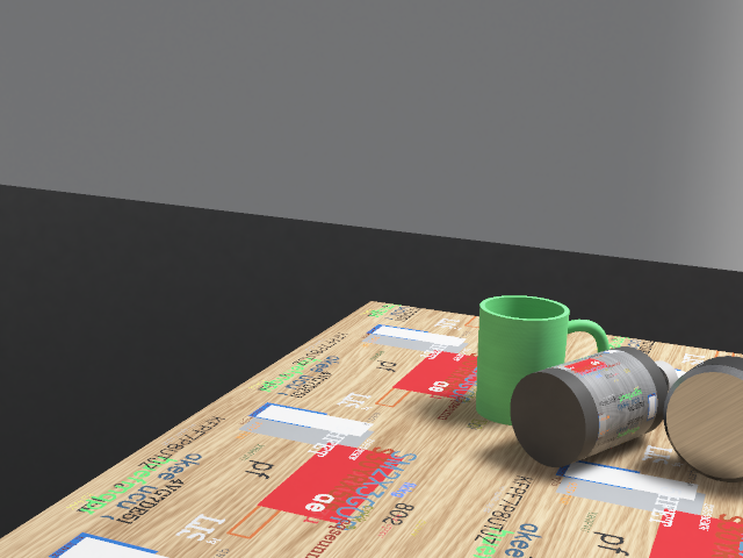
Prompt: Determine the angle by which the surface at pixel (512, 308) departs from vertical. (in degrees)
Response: 0°.

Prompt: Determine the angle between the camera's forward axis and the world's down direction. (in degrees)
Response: 75°.

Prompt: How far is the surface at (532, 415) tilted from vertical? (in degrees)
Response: 0°.

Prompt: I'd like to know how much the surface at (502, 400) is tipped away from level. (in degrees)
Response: 88°.

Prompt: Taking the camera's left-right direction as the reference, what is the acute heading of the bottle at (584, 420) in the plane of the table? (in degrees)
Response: 42°.

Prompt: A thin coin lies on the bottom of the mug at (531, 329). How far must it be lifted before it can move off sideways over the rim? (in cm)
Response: 8.6 centimetres.

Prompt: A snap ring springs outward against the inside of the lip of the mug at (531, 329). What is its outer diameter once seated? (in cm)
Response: 6.3 centimetres.

